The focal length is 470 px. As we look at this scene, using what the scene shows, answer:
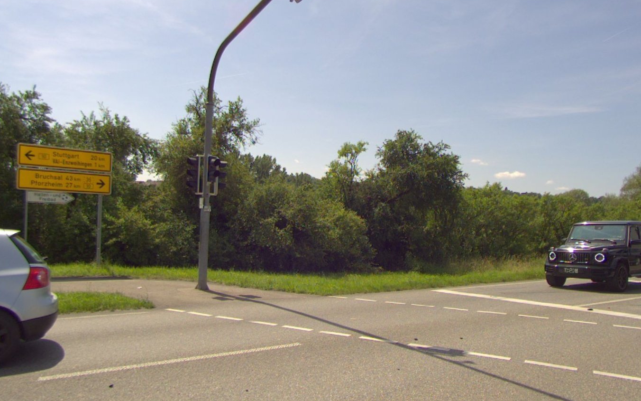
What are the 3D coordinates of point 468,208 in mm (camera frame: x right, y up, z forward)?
(9475, -496, 30421)

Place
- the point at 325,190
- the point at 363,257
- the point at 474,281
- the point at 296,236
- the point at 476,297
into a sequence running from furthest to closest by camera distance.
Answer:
the point at 325,190 > the point at 363,257 > the point at 296,236 > the point at 474,281 > the point at 476,297

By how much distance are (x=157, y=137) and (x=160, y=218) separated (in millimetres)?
4642

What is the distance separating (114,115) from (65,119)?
1907mm

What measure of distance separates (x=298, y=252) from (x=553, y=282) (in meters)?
9.66

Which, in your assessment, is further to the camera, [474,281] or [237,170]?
[237,170]

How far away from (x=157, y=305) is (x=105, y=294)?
3415mm

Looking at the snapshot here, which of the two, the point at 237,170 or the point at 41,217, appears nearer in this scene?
the point at 41,217

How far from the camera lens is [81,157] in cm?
1387

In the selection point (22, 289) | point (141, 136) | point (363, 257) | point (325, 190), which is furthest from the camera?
point (325, 190)

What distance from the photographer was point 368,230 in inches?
1019

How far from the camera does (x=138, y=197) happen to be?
18.3m

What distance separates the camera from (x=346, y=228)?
22.7m

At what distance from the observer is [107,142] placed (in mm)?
18990

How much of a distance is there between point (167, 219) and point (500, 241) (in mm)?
22525

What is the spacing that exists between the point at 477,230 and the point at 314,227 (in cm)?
1428

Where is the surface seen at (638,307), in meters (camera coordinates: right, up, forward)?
(6.47, -2.09, 9.65)

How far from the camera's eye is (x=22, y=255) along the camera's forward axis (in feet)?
18.8

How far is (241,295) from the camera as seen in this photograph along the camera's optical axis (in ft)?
34.1

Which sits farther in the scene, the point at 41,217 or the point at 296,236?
the point at 296,236

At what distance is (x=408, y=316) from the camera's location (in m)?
8.20

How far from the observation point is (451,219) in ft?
94.6

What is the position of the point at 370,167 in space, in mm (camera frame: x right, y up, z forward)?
(2929, 1872, 28088)
